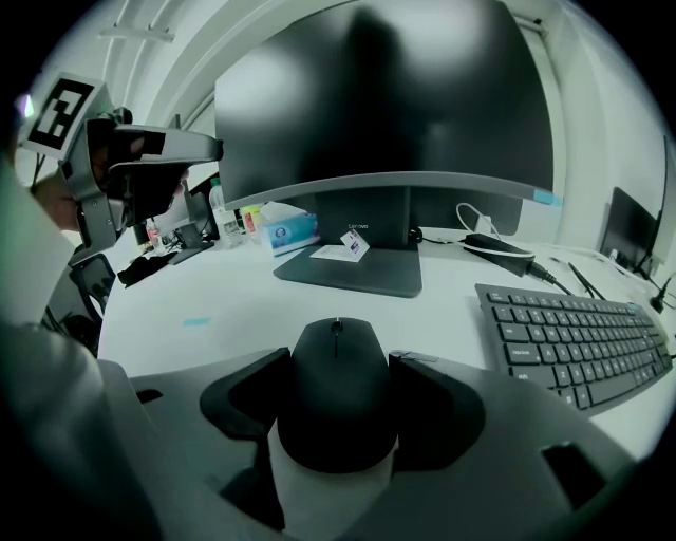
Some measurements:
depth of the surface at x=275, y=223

31.1 cm

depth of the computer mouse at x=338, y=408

6.4 cm

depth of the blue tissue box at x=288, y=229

30.8 cm

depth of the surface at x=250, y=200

24.4 cm

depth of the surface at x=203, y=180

90.4 cm

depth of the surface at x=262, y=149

19.7 cm

